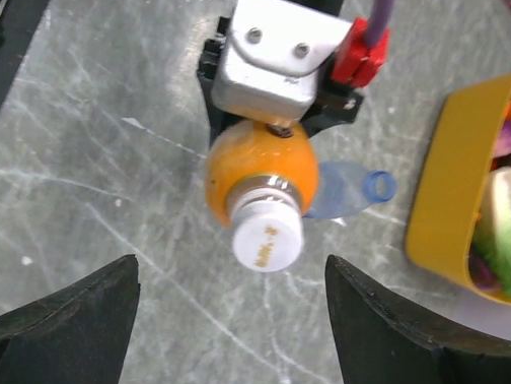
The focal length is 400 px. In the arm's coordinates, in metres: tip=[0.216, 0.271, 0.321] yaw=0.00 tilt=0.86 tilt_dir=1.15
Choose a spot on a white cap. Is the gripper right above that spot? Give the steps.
White cap: at (268, 241)
Spot straight below the gripper: (119, 204)
Error right in the picture ~ 0.020 m
Error up in the picture ~ 0.006 m, after correcting for the viewing angle (in raw pixels, the point is below the landing spot)
Picture right, in the arm's axes = (cos(yaw), sin(yaw)) = (cos(0.00), sin(0.00)) = (1.000, 0.000)
Picture up, in the arm's axes = (-sin(yaw), cos(yaw)) = (0.000, 1.000)
Move = error right * picture right + error up * picture up = 0.020 * (1.000, 0.000) + 0.006 * (0.000, 1.000) = (0.020, 0.006) m
Goal = tip + move = (0.216, 0.271) + (0.020, 0.006) = (0.236, 0.277) m
Distance to move = sqrt(0.020**2 + 0.006**2) = 0.021 m
Lined up (within 0.02 m)? 0.021 >= 0.02, so no
